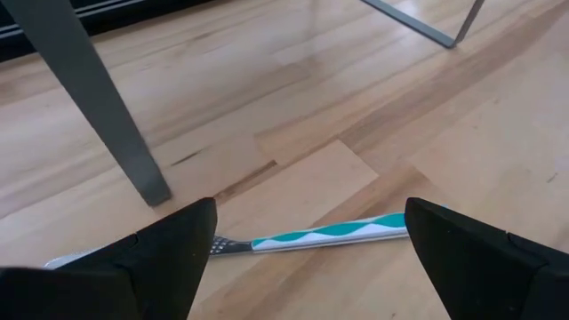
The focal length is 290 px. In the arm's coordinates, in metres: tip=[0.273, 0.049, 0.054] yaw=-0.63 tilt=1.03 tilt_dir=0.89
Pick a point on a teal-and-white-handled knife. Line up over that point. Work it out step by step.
Teal-and-white-handled knife: at (384, 227)
Going straight down, the gripper lands at: (296, 271)
Error right in the image ~ 0.052 m
Error up in the image ~ 0.023 m
Image right, in the arm's axes = (cos(yaw), sin(yaw)) = (cos(-0.63), sin(-0.63)) = (0.808, -0.589)
Image up, in the arm's axes = (-sin(yaw), cos(yaw)) = (0.589, 0.808)
Move = error right * image right + error up * image up = 0.052 * (0.808, -0.589) + 0.023 * (0.589, 0.808) = (0.056, -0.012) m
Target = tip + move = (0.273, 0.049) + (0.056, -0.012) = (0.329, 0.037) m
Length of the move = sqrt(0.056**2 + (-0.012)**2) = 0.057 m
Lined up before moving (within 0.02 m)? 0.057 >= 0.02, so no
